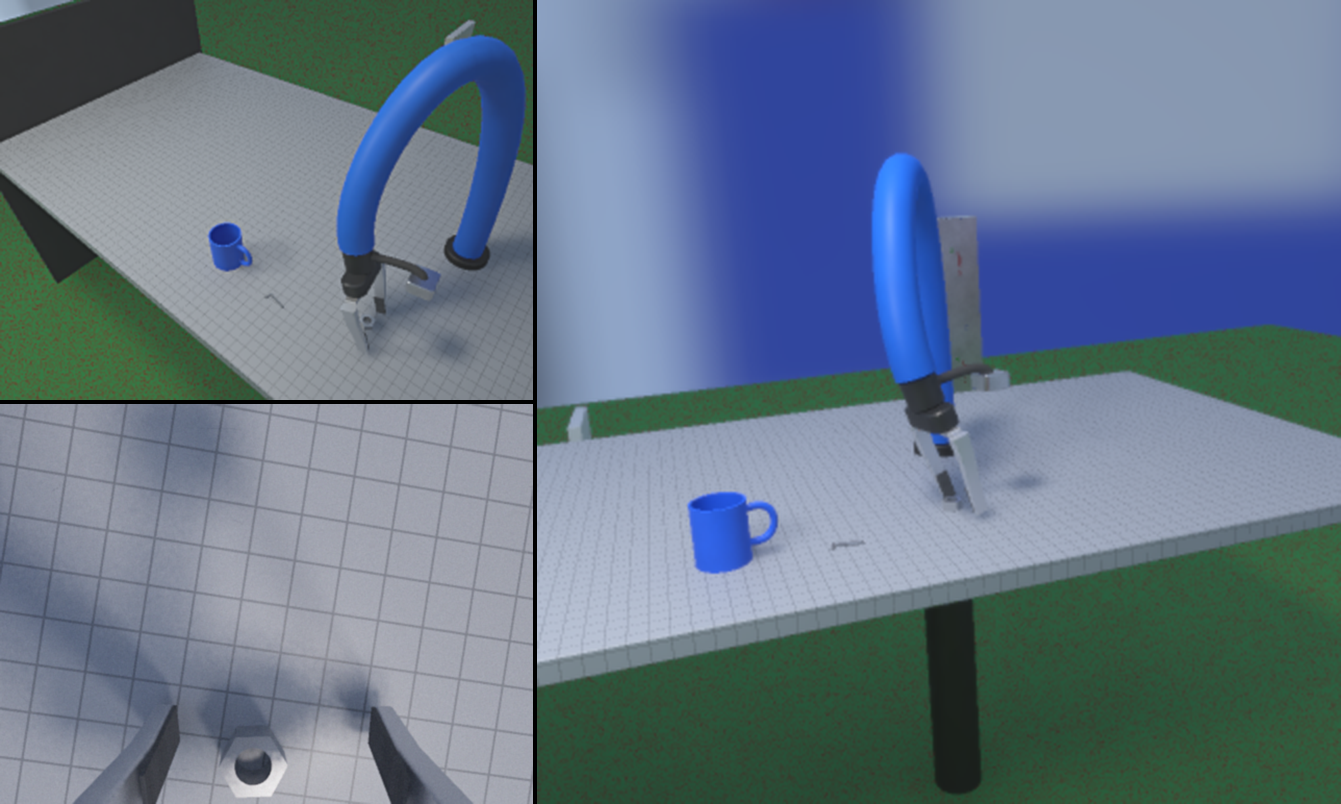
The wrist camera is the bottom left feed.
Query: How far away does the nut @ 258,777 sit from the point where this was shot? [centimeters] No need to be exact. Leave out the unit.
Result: 15
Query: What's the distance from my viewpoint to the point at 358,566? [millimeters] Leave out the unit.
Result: 162
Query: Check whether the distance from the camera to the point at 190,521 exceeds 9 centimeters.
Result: Yep.
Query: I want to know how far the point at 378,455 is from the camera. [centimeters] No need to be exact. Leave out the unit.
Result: 16
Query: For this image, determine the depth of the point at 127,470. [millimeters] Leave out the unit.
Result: 156
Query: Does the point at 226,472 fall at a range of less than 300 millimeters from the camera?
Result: Yep.
